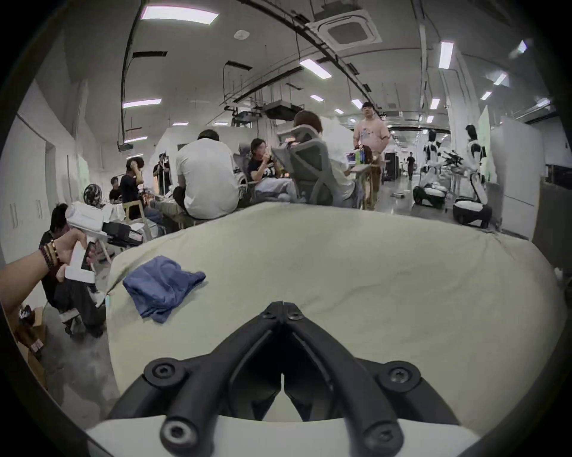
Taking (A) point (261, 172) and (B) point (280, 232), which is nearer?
(B) point (280, 232)

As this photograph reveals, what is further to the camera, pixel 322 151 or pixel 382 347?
pixel 322 151

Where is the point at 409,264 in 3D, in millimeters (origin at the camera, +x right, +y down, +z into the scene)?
(359, 105, 403)

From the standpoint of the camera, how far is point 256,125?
6739 mm

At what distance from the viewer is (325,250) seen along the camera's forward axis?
54.6cm

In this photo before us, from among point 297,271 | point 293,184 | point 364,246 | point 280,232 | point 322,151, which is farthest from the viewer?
point 293,184

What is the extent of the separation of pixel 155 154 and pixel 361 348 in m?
7.364

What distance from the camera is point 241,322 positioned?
29.6cm

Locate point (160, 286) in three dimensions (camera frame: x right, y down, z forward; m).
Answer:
(-0.313, 0.144, 0.332)

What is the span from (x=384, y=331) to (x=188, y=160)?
4.508 ft

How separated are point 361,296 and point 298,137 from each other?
99.1 cm

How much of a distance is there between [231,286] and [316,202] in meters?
1.046

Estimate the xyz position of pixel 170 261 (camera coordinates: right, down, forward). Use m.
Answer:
(-0.314, 0.088, 0.387)

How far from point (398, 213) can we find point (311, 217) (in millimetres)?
2317

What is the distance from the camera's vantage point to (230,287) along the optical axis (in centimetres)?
40.4

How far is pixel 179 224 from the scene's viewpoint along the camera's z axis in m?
1.697

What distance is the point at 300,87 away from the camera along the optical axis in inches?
208.71

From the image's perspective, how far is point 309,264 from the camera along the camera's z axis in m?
0.484

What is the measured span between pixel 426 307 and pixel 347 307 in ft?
0.597

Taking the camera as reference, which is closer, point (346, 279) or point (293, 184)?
point (346, 279)

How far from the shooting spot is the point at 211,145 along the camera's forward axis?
3.769 ft

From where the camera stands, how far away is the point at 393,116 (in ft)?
16.465

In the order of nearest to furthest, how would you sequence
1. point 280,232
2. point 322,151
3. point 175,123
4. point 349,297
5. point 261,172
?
point 349,297 < point 280,232 < point 322,151 < point 261,172 < point 175,123
